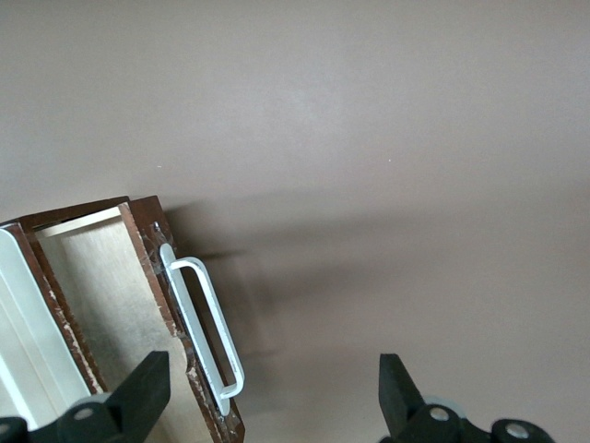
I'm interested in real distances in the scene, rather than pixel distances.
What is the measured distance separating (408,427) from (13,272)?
35.2cm

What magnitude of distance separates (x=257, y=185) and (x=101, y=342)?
0.939 ft

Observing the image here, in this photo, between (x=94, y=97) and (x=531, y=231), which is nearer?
(x=94, y=97)

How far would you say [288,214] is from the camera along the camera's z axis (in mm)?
545

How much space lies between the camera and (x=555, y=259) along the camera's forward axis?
22.09 inches

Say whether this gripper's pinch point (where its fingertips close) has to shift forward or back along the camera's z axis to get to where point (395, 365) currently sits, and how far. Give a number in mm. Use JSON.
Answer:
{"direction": "back", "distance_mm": 29}

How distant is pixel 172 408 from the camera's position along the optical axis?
0.445 m

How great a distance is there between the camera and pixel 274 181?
0.534 m

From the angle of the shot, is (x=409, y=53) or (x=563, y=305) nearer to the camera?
(x=409, y=53)

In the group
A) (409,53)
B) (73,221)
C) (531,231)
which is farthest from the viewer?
(531,231)

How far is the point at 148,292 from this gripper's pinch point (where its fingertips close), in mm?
290

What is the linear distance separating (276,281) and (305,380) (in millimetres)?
184

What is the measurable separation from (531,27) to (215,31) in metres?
0.436

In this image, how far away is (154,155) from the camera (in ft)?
1.725

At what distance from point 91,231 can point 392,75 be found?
17.20 inches

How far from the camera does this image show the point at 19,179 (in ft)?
1.746

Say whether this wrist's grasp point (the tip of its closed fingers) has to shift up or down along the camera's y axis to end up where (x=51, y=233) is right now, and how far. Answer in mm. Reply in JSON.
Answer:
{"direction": "up", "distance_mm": 46}

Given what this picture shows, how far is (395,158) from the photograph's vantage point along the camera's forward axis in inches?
20.76

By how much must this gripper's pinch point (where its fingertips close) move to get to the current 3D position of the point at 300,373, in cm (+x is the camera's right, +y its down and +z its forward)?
(1.8, 19.5, 43.8)

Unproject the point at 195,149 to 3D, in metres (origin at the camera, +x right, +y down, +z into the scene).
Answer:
(-0.149, -0.114, 0.524)

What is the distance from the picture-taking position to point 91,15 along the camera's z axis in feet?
1.600

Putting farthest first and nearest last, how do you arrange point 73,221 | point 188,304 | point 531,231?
point 531,231, point 188,304, point 73,221

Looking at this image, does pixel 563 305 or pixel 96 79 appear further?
pixel 563 305

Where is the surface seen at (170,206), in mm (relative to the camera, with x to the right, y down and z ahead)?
(-194, -31, 542)

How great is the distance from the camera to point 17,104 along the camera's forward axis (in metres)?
0.510

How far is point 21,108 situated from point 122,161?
0.511 ft

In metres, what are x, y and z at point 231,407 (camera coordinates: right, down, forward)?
(-0.084, 0.231, 0.454)
